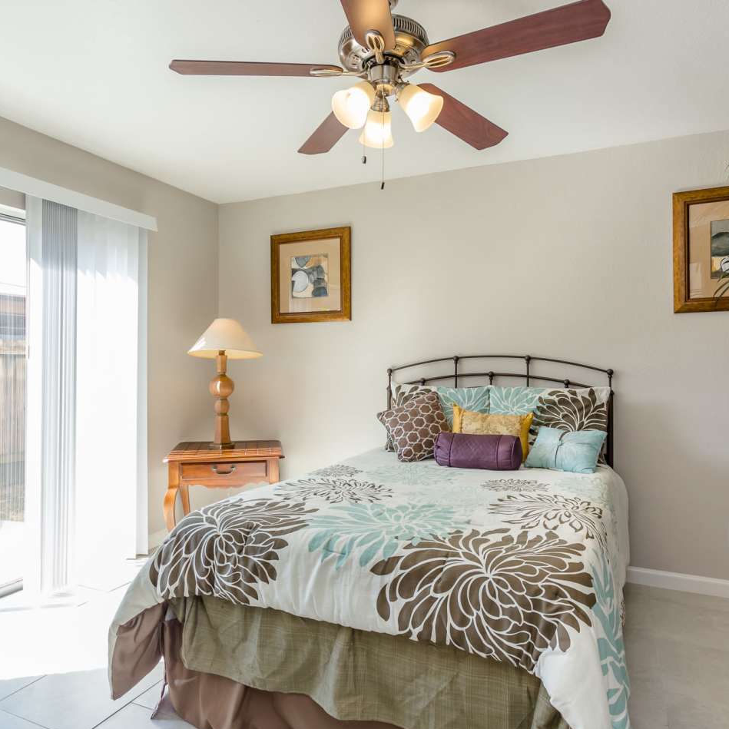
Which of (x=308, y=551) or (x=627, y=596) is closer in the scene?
(x=308, y=551)

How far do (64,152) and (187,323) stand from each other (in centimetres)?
127

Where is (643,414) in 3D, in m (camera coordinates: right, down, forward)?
(1.51, 0.27, 3.01)

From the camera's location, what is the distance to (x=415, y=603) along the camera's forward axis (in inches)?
55.5

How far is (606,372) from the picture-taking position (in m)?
3.08

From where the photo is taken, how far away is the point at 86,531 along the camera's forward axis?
10.3 feet

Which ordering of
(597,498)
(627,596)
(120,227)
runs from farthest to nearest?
(120,227) → (627,596) → (597,498)

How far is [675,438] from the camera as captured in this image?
9.65 feet

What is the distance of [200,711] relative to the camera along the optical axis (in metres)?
1.77

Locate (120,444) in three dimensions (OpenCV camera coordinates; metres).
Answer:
(-1.45, 0.48, 3.35)

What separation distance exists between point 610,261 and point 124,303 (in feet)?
9.27

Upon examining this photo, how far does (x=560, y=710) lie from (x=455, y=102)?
183 cm

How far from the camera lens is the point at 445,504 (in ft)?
6.35

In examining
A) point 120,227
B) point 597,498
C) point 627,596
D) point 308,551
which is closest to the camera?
point 308,551

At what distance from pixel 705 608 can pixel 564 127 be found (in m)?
2.48

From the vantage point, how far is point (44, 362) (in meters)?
2.91

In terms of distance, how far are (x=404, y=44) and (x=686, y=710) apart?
7.76 ft

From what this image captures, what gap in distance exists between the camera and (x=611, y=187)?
3.08 metres

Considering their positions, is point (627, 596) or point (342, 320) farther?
point (342, 320)

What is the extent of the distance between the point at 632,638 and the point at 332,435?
6.88ft

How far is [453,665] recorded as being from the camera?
139 centimetres

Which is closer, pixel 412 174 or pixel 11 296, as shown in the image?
pixel 11 296

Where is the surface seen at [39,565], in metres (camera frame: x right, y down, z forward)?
(-1.65, 1.03, 2.85)
